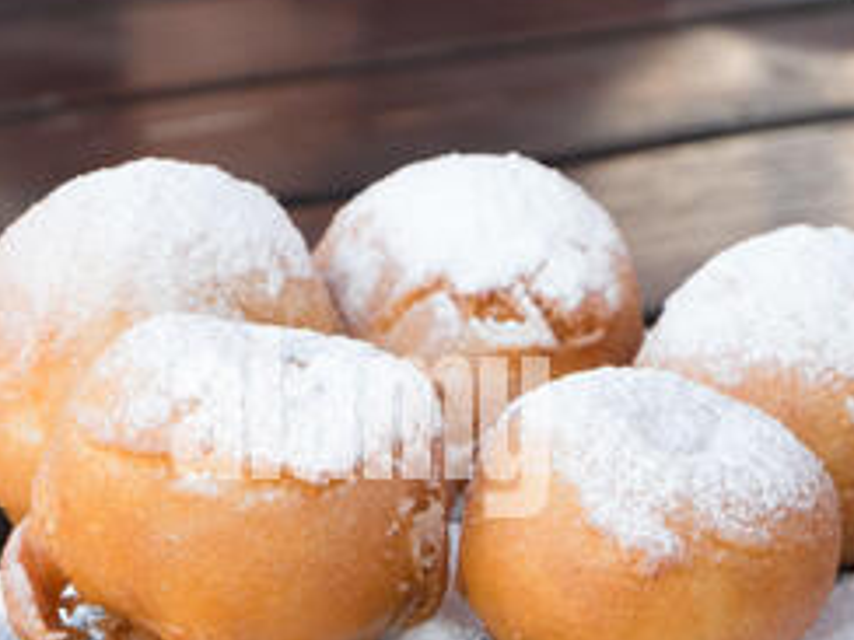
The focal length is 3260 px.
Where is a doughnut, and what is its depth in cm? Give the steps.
Position in the image: (236, 501)
Edge pixels: (12, 536), (435, 473)
Size in pixels = √((435 - 12)² + (536 - 473)²) = 428 px
Real size ≈ 6.3 cm
Depth = focal length × real size / size in pixels = 3260 × 6.3 / 428 = 48.0 cm
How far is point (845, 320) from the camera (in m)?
0.522
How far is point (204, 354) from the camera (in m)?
0.480
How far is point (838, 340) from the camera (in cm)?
51.9
